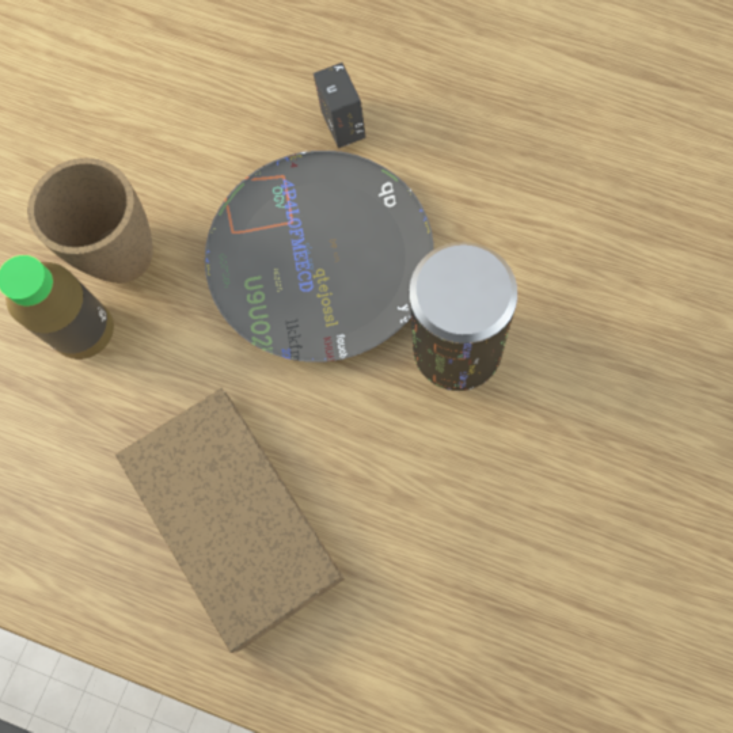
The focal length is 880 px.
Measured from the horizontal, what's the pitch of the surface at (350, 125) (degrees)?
90 degrees

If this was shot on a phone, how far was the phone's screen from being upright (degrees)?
73 degrees

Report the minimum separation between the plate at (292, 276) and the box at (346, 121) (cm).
1.0 cm

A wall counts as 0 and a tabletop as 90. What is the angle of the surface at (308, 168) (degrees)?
68 degrees

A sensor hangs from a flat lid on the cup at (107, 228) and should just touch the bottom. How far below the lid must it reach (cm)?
7.8 cm

